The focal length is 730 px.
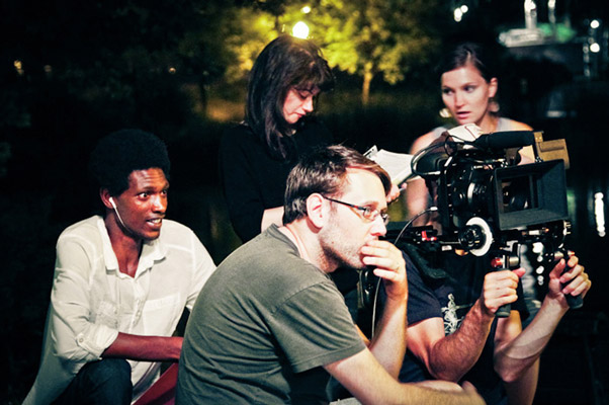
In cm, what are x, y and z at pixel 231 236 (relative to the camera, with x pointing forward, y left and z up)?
(853, 86, -40)

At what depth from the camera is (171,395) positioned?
2.94m

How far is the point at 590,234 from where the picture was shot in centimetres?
871

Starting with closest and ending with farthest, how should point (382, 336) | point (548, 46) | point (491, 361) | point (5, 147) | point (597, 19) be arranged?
point (382, 336), point (491, 361), point (5, 147), point (597, 19), point (548, 46)

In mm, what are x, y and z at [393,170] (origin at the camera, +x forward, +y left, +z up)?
(2910, -353, 127)

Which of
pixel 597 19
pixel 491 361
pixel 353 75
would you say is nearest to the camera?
pixel 491 361

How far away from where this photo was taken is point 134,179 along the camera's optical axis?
3.05 m

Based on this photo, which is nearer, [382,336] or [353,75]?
[382,336]

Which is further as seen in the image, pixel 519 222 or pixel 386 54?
pixel 386 54

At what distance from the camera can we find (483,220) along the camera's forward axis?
2.31m

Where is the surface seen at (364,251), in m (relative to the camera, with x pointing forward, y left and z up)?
(2.14, -0.18, -0.14)

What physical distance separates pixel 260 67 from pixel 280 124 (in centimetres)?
27

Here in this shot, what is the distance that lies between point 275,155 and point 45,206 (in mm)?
2405

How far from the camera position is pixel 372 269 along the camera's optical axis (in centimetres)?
244

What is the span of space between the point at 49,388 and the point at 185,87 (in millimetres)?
4097

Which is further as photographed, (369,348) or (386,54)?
(386,54)

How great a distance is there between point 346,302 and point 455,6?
1160 centimetres

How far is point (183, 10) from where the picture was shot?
5.62m

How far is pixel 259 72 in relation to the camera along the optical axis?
128 inches

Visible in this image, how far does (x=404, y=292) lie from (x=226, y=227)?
6.73 metres

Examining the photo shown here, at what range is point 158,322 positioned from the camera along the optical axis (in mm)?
3094

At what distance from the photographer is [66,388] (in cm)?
288

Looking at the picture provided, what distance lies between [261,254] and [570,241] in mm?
7031
